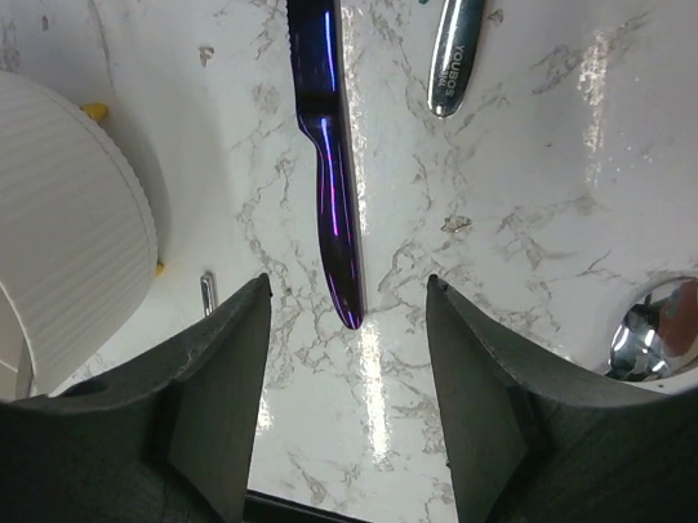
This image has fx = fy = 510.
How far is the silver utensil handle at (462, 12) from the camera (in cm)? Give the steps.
Real size ≈ 1.4 cm
Edges: (442, 8), (483, 16)
Size in the image = √((483 - 442)² + (16 - 8)²) = 42 px
Distance from the camera = focal length · real size / size in the image = 510 · 1.4 / 42 = 17.0 cm
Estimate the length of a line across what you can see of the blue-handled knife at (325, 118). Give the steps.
Real size ≈ 1.9 cm
Edges: (298, 121), (344, 117)
Size in the image = √((344 - 298)² + (121 - 117)²) = 46 px
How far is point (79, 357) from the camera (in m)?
0.213
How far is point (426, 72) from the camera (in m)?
0.188
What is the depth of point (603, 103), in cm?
17.4
